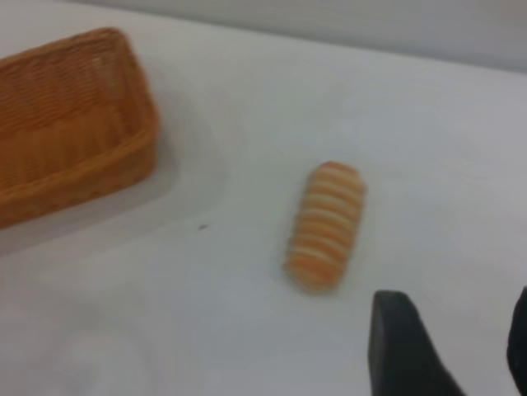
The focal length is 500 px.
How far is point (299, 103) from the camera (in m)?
0.640
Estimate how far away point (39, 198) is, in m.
0.510
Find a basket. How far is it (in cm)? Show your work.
Pixel: (79, 123)
Edges: (39, 47), (88, 200)
Size in pixels = sqrt((88 - 39)**2 + (200 - 47)**2) = 161 px
Real size ~ 17.7 cm
Distance from the camera = focal length * real size / size in pixels = 500 * 17.7 / 161 = 55.0 cm
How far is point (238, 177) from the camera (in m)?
0.578
